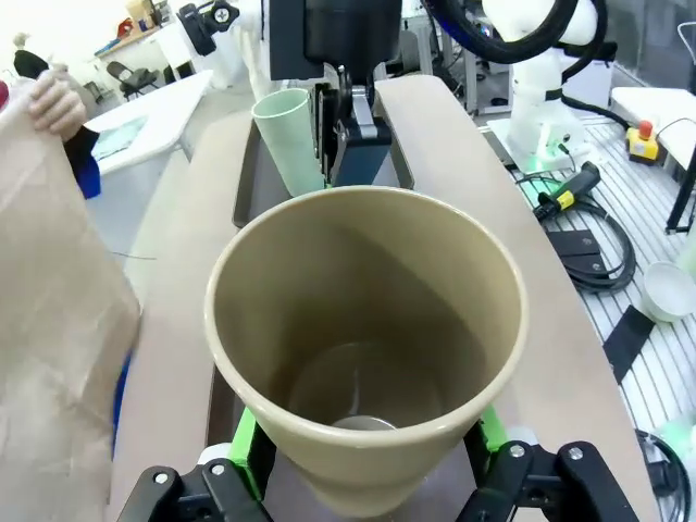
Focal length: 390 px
Check whether the tan cup at (x=363, y=338) lies at a greater depth than the spot at (x=194, y=196). Return a boolean. -> false
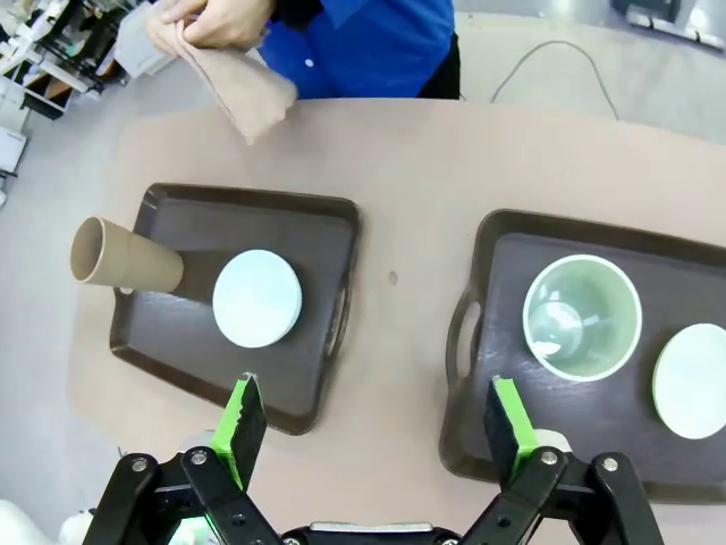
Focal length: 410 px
Check whether the spot at (x=140, y=320) lies at a greater depth than the table at (x=408, y=170). Return a boolean. -> true
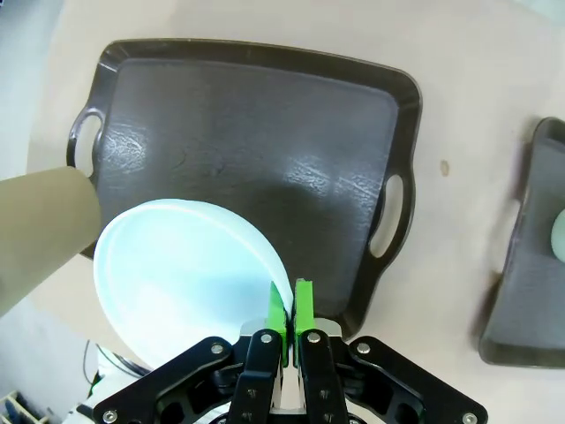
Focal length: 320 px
Check whether the bowl at (x=177, y=282) lies at a greater depth than the tray at (x=256, y=158). Return a boolean. -> false
